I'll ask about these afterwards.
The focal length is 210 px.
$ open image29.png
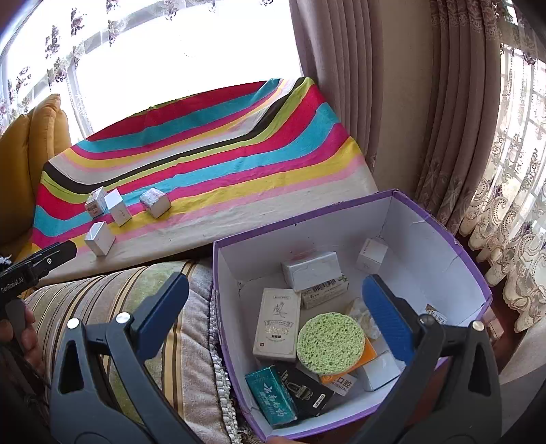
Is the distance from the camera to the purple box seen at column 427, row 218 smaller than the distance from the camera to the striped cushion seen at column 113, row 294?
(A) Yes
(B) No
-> B
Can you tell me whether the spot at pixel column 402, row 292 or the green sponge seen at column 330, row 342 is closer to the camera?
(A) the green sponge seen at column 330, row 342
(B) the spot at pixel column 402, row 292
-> A
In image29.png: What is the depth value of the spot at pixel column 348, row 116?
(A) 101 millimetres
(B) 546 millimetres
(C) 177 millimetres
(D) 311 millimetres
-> B
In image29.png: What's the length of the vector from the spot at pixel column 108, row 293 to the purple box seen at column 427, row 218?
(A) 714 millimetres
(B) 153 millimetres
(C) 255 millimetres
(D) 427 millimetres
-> D
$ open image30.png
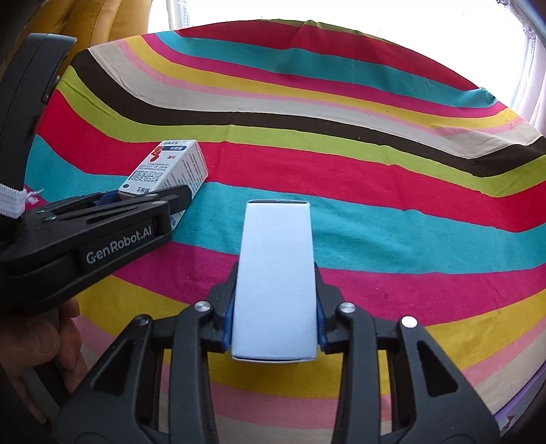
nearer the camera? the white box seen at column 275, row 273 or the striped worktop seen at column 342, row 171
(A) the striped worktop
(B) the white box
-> B
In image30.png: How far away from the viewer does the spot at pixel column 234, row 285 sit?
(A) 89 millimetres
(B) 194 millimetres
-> A
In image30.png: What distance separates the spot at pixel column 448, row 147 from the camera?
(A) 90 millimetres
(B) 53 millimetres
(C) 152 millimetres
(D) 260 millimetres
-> D
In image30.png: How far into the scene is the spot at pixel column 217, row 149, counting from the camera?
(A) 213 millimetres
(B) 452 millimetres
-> A
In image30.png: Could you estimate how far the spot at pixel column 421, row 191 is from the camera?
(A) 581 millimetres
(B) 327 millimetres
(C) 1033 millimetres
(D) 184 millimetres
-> D
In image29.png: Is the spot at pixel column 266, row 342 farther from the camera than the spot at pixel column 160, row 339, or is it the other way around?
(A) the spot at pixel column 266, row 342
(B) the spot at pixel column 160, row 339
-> A
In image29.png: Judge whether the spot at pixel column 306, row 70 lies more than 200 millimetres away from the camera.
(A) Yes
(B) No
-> A
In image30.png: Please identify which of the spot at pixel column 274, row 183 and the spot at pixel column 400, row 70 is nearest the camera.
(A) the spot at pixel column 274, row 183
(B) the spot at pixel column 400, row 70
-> A
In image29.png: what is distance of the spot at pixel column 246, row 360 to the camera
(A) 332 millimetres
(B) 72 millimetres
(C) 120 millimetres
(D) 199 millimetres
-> D
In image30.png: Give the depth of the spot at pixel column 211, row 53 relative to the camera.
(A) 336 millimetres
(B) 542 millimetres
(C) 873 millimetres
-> A
